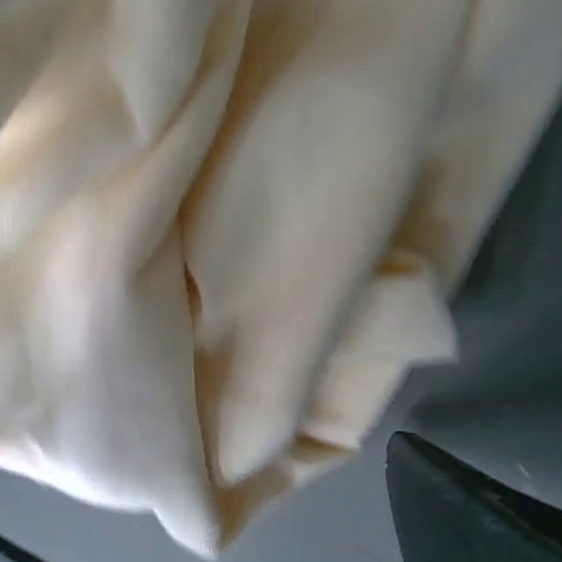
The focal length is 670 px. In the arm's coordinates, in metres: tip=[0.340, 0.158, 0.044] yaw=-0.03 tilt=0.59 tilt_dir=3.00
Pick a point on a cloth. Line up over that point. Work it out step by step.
Cloth: pixel (134, 213)
Where the gripper would land: (262, 355)
Offset right in the image: about -0.005 m
Offset up in the image: about 0.063 m
Image right, in the arm's axes = (cos(yaw), sin(yaw)) = (cos(-0.03), sin(-0.03)) = (1.000, -0.030)
Image up, in the arm's axes = (-sin(yaw), cos(yaw)) = (0.030, 1.000)
Move = offset right * image right + offset up * image up = -0.005 * (1.000, -0.030) + 0.063 * (0.030, 1.000) = (-0.003, 0.063) m
New position = tip + move = (0.340, 0.158) + (-0.003, 0.063) = (0.337, 0.221) m
Length of the move = sqrt((-0.003)^2 + 0.063^2) = 0.063 m
Lined up before the move (within 0.02 m)? 0.063 >= 0.02, so no
